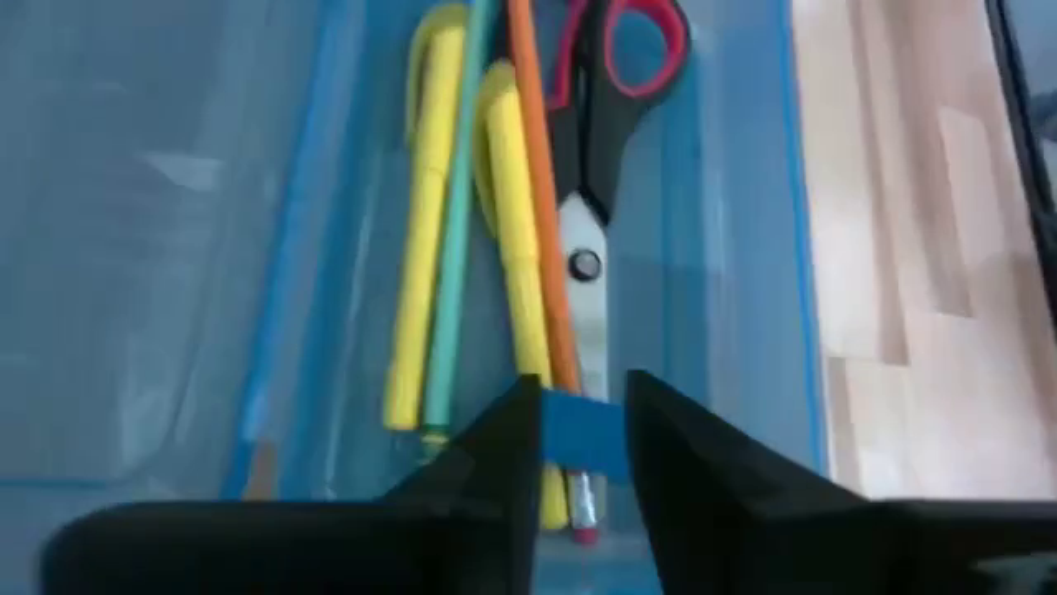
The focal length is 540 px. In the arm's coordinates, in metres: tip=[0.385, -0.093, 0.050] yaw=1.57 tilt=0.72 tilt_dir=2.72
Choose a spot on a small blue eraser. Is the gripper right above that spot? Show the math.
Small blue eraser: at (577, 425)
Going straight down, the gripper lands at: (505, 419)
Offset right in the picture ≈ 0.017 m
Offset up in the picture ≈ -0.003 m
Picture right, in the arm's axes = (cos(yaw), sin(yaw)) = (cos(1.57), sin(1.57)) = (0.001, 1.000)
Picture up, in the arm's axes = (-sin(yaw), cos(yaw)) = (-1.000, 0.001)
Move = offset right × picture right + offset up × picture up = 0.017 × (0.001, 1.000) + (-0.003) × (-1.000, 0.001) = (0.003, 0.017) m
Target = tip + move = (0.385, -0.093) + (0.003, 0.017) = (0.388, -0.076) m
Distance to move = √(0.003² + 0.017²) = 0.017 m
Lined up (within 0.02 m)? 0.017 < 0.02, so yes
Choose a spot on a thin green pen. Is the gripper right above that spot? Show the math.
Thin green pen: at (463, 182)
Going straight down, the gripper lands at: (505, 419)
Offset right in the picture ≈ -0.018 m
Offset up in the picture ≈ 0.069 m
Picture right, in the arm's axes = (cos(yaw), sin(yaw)) = (cos(1.57), sin(1.57)) = (0.001, 1.000)
Picture up, in the arm's axes = (-sin(yaw), cos(yaw)) = (-1.000, 0.001)
Move = offset right × picture right + offset up × picture up = -0.018 × (0.001, 1.000) + 0.069 × (-1.000, 0.001) = (-0.069, -0.018) m
Target = tip + move = (0.385, -0.093) + (-0.069, -0.018) = (0.316, -0.111) m
Distance to move = √((-0.069)² + (-0.018)²) = 0.071 m
Lined up (within 0.02 m)? 0.071 ≥ 0.02, so no
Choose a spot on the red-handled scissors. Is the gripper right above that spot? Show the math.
Red-handled scissors: at (598, 114)
Going straight down, the gripper lands at: (505, 419)
Offset right in the picture ≈ 0.026 m
Offset up in the picture ≈ 0.100 m
Picture right, in the arm's axes = (cos(yaw), sin(yaw)) = (cos(1.57), sin(1.57)) = (0.001, 1.000)
Picture up, in the arm's axes = (-sin(yaw), cos(yaw)) = (-1.000, 0.001)
Move = offset right × picture right + offset up × picture up = 0.026 × (0.001, 1.000) + 0.100 × (-1.000, 0.001) = (-0.100, 0.026) m
Target = tip + move = (0.385, -0.093) + (-0.100, 0.026) = (0.285, -0.067) m
Distance to move = √((-0.100)² + 0.026²) = 0.103 m
Lined up (within 0.02 m)? 0.103 ≥ 0.02, so no
